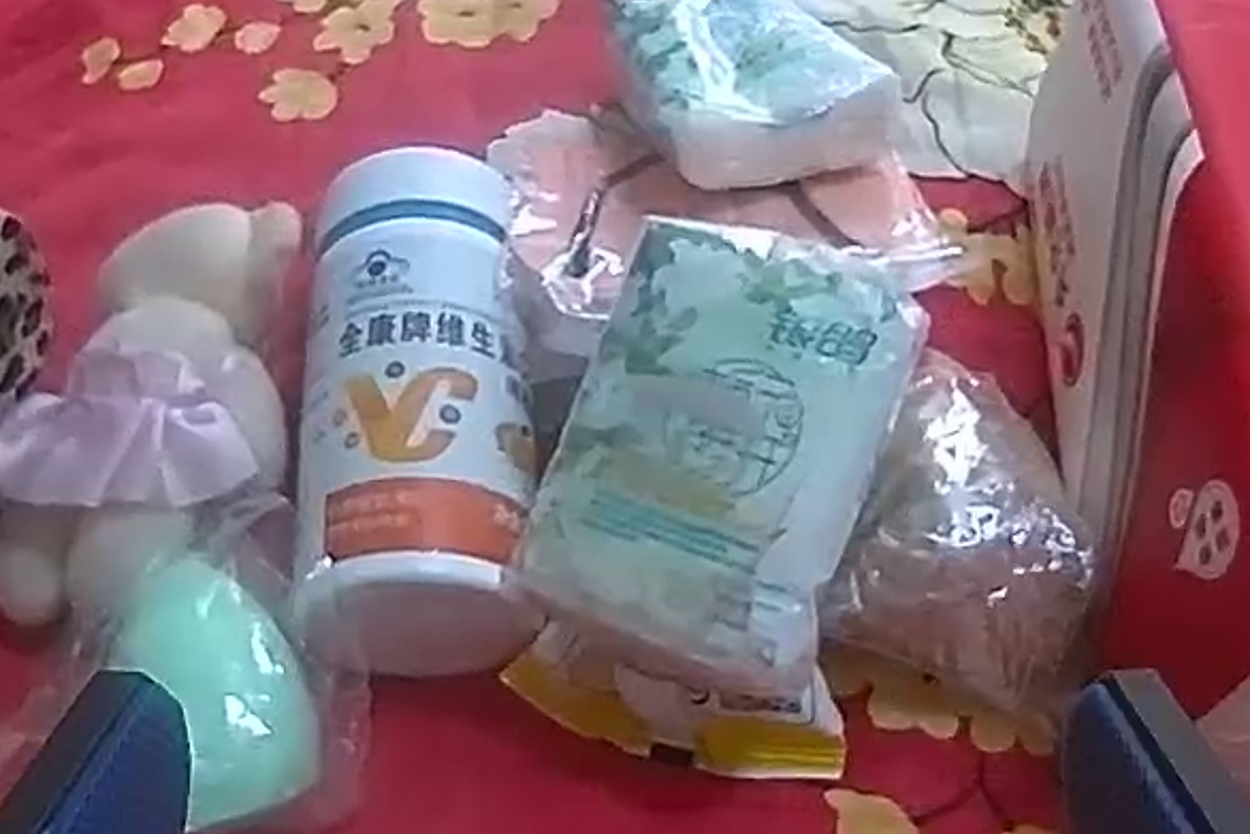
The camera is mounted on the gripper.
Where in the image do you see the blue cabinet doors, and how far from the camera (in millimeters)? Not found.
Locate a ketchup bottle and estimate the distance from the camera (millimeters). Not found.
Find a white bottle. Give the pixel, then the depth in millimeters. 421,423, 247 mm
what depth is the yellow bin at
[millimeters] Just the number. Can't see any yellow bin.
